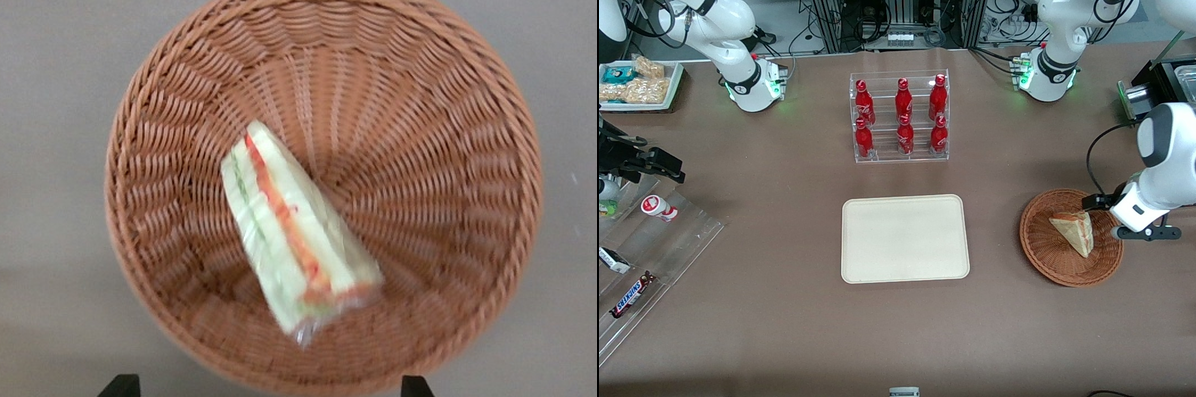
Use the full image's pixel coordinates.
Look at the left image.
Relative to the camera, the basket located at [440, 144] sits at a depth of 32.1 cm.
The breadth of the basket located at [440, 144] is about 28.8 cm.
